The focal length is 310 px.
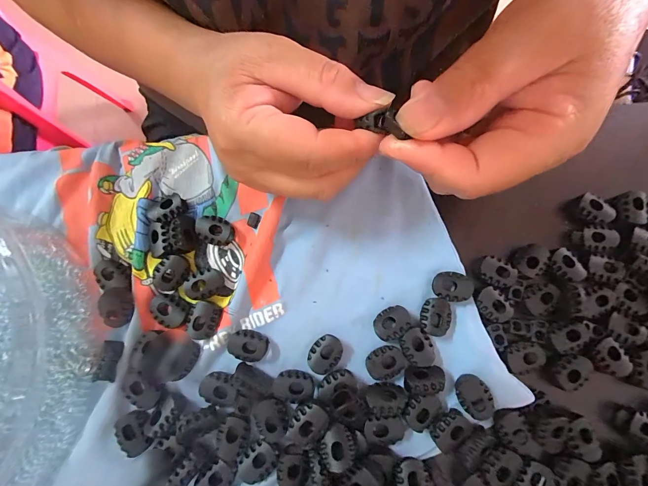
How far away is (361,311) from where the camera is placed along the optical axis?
0.610 feet

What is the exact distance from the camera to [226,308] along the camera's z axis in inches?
7.12

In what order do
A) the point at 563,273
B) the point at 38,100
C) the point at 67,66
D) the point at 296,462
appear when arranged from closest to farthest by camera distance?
the point at 296,462 → the point at 563,273 → the point at 38,100 → the point at 67,66

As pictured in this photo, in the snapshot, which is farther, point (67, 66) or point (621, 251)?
point (67, 66)

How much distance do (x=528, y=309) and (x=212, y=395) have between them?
18.8 cm

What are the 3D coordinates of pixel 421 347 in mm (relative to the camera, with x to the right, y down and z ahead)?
(55, 59, 173)

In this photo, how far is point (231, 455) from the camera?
166mm

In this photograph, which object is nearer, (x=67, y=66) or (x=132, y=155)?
(x=132, y=155)

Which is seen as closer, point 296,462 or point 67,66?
point 296,462

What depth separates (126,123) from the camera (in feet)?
3.38

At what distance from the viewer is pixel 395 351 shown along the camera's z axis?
6.91 inches

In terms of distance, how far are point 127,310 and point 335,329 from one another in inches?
4.72

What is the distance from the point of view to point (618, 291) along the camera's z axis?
18.0 cm

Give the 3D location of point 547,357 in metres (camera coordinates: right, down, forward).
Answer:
(0.127, 0.065, 0.175)

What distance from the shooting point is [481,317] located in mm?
179

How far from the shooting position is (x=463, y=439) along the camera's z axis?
0.546 feet

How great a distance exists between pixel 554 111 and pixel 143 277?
0.706 feet

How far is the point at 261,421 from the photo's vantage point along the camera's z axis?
0.17 metres

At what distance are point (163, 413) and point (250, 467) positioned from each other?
0.179ft

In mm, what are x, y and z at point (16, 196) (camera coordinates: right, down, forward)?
(-196, -29, 196)

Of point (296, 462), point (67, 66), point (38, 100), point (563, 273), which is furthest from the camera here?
point (67, 66)

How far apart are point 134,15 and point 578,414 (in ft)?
1.13

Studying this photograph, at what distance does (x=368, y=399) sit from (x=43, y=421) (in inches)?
6.94
